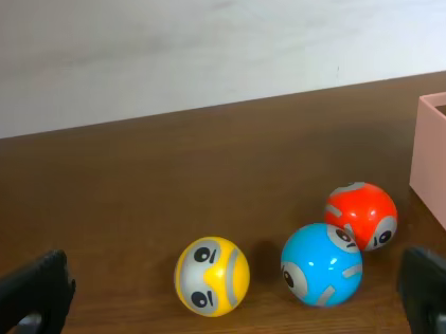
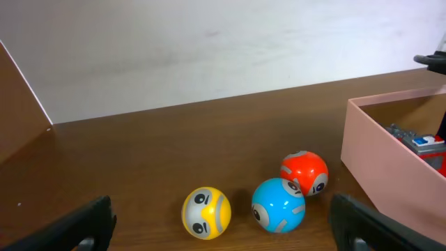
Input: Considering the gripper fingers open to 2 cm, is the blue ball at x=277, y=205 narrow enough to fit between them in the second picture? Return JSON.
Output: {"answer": false}
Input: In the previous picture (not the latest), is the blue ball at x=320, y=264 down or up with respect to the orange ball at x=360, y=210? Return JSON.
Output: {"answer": "down"}
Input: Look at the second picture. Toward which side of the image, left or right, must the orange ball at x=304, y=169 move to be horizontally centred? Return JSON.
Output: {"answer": "left"}
